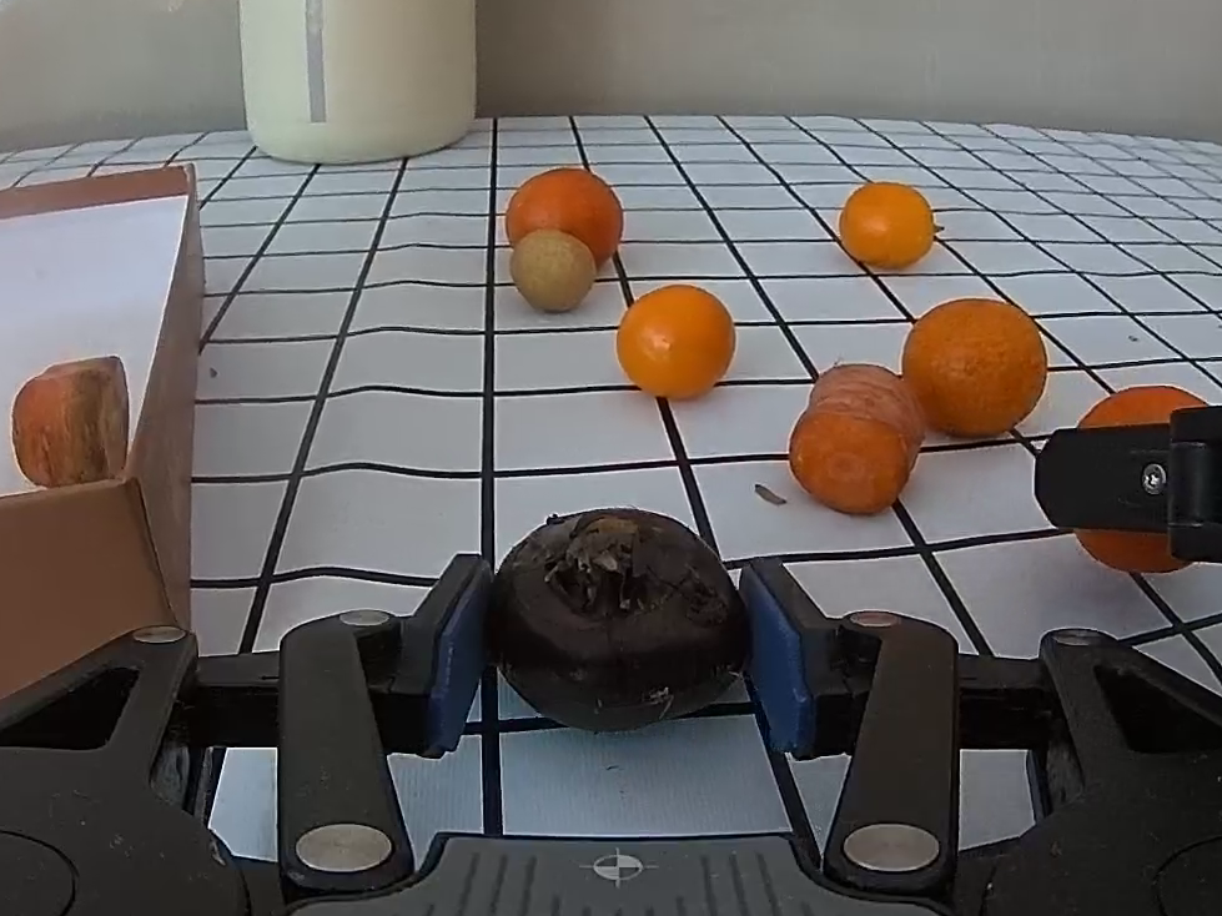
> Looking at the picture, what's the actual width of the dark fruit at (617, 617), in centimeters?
About 3.6 cm
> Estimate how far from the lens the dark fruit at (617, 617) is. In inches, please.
About 4.9 in
